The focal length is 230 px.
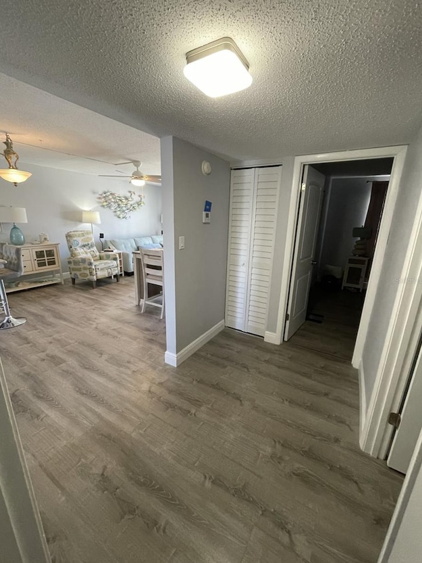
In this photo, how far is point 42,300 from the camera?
4.01m

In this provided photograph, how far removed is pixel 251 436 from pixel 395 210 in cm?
215

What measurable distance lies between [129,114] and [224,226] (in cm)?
155

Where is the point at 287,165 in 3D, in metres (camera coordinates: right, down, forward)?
(0.80, -1.20, 2.41)

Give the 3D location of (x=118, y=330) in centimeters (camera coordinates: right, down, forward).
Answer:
(-121, 64, 305)

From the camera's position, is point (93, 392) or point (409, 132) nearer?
point (409, 132)

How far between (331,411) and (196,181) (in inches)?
90.2

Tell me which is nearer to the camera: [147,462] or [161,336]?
[147,462]

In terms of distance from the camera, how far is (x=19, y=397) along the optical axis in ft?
6.34

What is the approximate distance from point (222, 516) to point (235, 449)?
370 mm

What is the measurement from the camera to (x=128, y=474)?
4.56 feet

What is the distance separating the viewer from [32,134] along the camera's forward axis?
273cm

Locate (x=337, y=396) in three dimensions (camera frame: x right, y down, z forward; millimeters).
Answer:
(1104, 996, 2022)

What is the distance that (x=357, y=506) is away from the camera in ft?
4.12

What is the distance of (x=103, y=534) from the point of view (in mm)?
1129

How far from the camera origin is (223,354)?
2.59m

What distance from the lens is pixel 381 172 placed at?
3.66 meters

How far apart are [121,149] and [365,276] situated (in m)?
5.04

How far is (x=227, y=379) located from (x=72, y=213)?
505cm

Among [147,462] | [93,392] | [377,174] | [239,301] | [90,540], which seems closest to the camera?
[90,540]

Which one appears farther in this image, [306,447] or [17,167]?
[17,167]

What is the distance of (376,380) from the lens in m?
1.53

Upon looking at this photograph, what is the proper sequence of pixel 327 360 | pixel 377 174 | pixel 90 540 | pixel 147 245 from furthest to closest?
pixel 147 245, pixel 377 174, pixel 327 360, pixel 90 540
